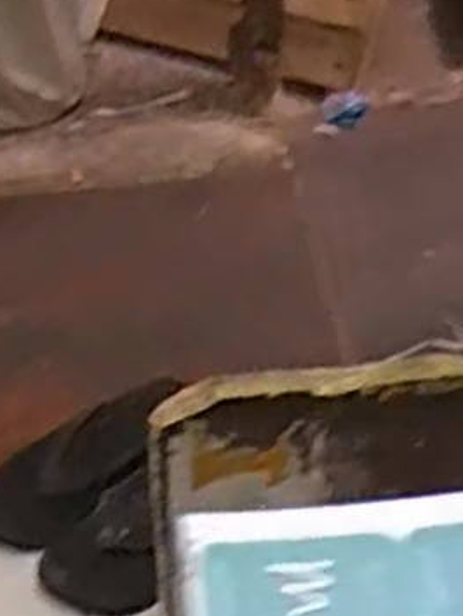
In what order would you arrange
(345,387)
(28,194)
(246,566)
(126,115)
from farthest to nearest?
1. (126,115)
2. (28,194)
3. (345,387)
4. (246,566)

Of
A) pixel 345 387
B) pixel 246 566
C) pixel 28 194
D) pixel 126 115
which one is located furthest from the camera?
pixel 126 115

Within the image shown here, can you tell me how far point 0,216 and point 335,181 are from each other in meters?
0.47

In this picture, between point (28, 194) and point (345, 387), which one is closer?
point (345, 387)

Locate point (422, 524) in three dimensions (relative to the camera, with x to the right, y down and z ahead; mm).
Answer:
(89, 102, 551)

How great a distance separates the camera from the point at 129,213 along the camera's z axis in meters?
1.54

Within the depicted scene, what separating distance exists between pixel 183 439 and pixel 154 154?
0.98m

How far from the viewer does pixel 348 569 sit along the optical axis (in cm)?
53.3

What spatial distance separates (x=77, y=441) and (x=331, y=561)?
25.70 inches

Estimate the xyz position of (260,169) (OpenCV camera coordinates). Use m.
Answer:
(0.040, -0.197, 1.612)

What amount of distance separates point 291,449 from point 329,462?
0.100 feet

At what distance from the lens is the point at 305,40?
1668mm

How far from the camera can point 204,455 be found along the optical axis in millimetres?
714

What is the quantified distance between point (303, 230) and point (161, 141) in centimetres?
25.8

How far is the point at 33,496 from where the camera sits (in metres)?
1.14

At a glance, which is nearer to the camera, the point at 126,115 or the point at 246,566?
the point at 246,566

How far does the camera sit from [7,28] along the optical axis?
155.9 cm

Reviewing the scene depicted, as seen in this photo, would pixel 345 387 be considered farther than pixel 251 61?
No

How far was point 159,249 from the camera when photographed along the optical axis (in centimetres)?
151.7

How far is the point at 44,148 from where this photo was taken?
1.68 m

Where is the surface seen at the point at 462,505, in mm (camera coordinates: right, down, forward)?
(108, 93, 555)

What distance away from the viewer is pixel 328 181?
160.7 centimetres

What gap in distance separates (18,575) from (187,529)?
622 millimetres
